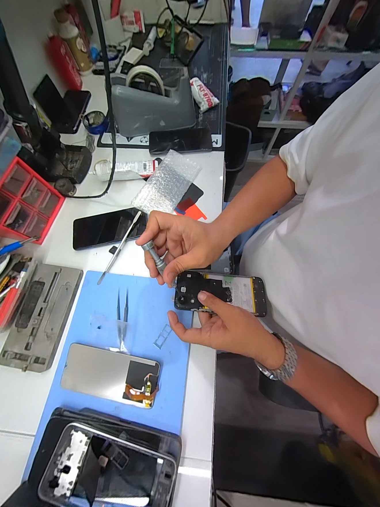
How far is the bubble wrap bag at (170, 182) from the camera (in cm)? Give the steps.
Edges: (185, 156), (148, 214)
Physical size across the view ≈ 15.8 cm
Apparent size = √((185 − 148)² + (214 − 156)²) = 69 px
Focal length ≈ 170 px
Distance from the camera = focal length × physical size / apparent size = 170 × 15.8 / 69 = 38.9 cm
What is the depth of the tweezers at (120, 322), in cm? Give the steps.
Edges: (126, 290), (125, 351)
Physical size across the view ≈ 10.9 cm
Apparent size = √((126 − 125)² + (351 − 290)²) = 61 px
Distance from the camera = focal length × physical size / apparent size = 170 × 10.9 / 61 = 30.4 cm
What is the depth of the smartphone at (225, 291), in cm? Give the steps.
Edges: (175, 289), (266, 297)
Physical size across the view ≈ 16.5 cm
Apparent size = √((266 − 175)² + (297 − 289)²) = 91 px
Distance from the camera = focal length × physical size / apparent size = 170 × 16.5 / 91 = 30.8 cm
